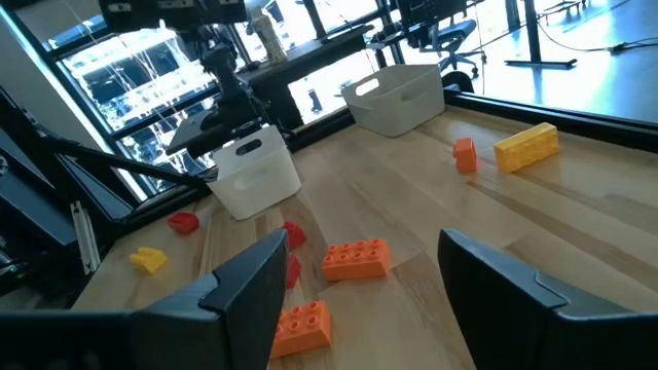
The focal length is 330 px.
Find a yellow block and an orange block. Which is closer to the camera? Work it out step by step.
Yellow block: at (531, 145), depth ≈ 36.7 cm
Orange block: at (302, 334), depth ≈ 27.1 cm
Comparison: 27.1 < 36.7
Closer to the camera: orange block
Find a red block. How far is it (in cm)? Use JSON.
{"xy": [295, 232], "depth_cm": 41.9}
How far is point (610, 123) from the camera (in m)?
0.359
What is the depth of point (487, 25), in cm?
358.4
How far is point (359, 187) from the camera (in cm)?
48.7
